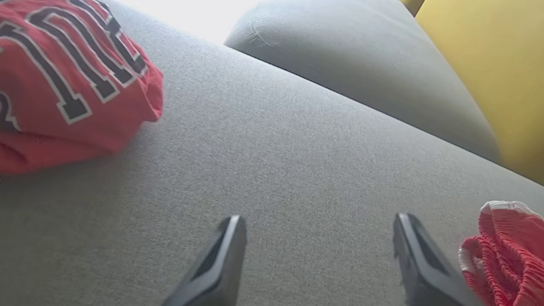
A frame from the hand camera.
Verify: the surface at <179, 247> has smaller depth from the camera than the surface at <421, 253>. No
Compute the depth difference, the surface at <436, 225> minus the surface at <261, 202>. 4.4 centimetres
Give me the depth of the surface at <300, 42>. 62.5 centimetres
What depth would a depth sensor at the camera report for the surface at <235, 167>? 26.9 centimetres
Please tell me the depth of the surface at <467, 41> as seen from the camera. 98.8 centimetres
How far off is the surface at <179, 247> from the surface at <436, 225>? 20.4 centimetres
